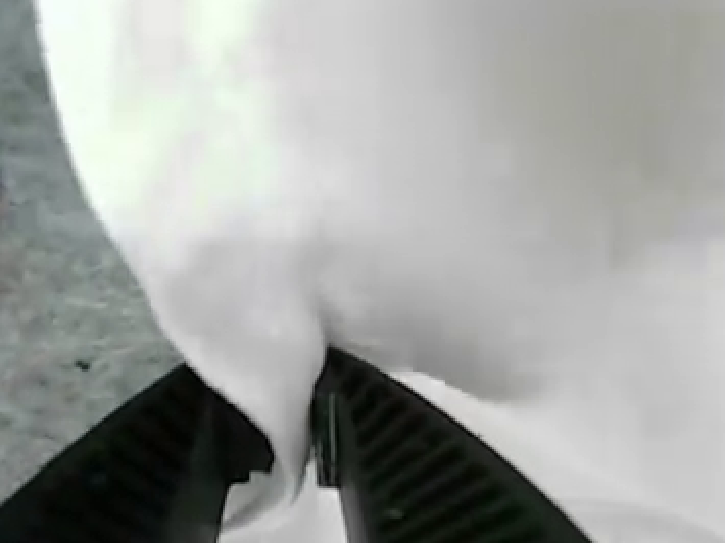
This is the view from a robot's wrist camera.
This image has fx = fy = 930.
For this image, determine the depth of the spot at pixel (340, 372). That's 12.1 cm.
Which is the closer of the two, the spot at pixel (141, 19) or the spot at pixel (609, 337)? The spot at pixel (141, 19) is closer to the camera.
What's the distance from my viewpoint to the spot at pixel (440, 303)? I'd say 12.3 cm.
